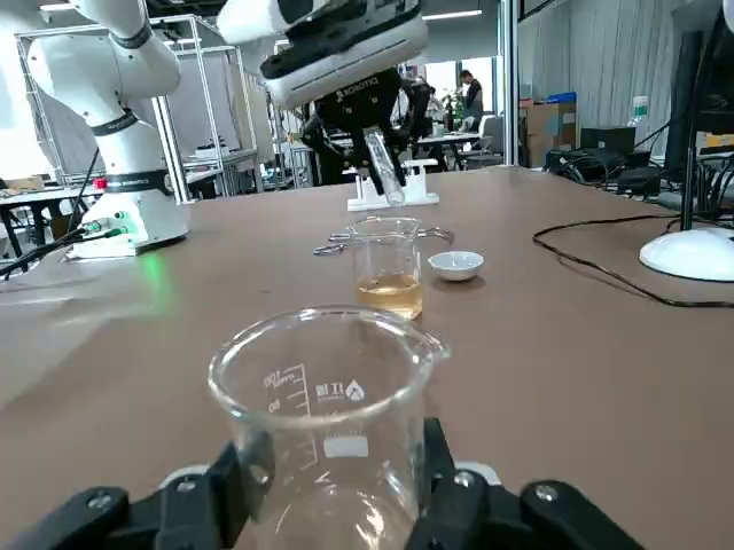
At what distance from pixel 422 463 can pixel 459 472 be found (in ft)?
0.056

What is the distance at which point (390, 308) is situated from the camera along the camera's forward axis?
455 mm

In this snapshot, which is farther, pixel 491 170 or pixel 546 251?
pixel 491 170

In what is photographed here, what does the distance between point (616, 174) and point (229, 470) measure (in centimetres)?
121.1

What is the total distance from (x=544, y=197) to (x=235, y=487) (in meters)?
1.003

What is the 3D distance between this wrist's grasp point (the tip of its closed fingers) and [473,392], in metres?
0.204

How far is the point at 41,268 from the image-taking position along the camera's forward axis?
2.745 ft

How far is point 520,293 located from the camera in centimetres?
50.3

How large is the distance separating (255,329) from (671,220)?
0.796m

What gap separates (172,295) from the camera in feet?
2.037

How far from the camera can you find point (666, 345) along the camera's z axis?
0.370 metres

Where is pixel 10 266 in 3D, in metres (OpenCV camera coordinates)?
(-0.624, -0.019, 0.769)

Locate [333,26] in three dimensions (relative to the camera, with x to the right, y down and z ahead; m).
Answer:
(-0.025, -0.180, 0.317)

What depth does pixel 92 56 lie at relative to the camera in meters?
0.736

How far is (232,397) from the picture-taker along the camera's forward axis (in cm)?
11.9

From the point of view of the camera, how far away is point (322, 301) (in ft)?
1.771

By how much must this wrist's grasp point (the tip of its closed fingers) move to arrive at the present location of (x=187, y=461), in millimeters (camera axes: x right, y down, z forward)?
(-112, 69, 139)

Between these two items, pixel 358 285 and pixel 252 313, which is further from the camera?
pixel 252 313

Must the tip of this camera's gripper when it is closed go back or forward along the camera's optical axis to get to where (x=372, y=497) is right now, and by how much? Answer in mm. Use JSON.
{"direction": "back", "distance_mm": 39}

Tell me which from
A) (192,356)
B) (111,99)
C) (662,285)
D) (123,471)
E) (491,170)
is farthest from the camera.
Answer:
(491,170)

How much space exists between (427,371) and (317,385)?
0.046 meters

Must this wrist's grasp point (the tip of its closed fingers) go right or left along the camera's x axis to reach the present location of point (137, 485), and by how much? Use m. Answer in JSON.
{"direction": "left", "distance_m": 0.138}

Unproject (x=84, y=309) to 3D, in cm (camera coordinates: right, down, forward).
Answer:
(-38.4, 4.5, 59.5)

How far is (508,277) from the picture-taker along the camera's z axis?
0.553 meters

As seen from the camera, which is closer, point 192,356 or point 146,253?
point 192,356

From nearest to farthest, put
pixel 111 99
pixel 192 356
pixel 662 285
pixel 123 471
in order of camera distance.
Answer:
pixel 123 471
pixel 192 356
pixel 662 285
pixel 111 99

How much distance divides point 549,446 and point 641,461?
50 mm
